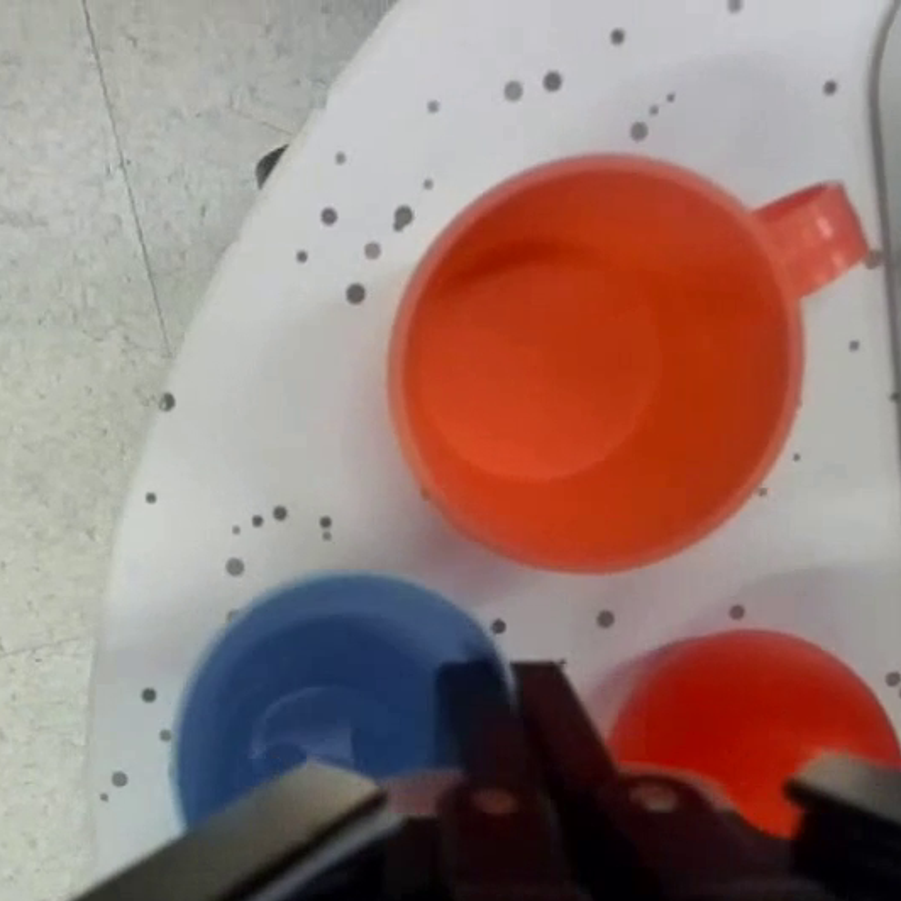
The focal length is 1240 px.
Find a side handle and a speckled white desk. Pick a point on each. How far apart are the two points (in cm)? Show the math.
Side handle: pixel (818, 237), depth ≈ 17.3 cm
Speckled white desk: pixel (273, 441), depth ≈ 21.5 cm
Difference across the image ≈ 8.0 cm
Depth difference = 21.5 − 17.3 = 4.2 cm
Straight-line distance = √(difference across the image² + depth difference²) = √(8.0² + 4.2²) = 9.0 cm
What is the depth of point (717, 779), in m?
0.196
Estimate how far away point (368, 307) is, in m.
0.210
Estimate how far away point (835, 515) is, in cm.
21.7
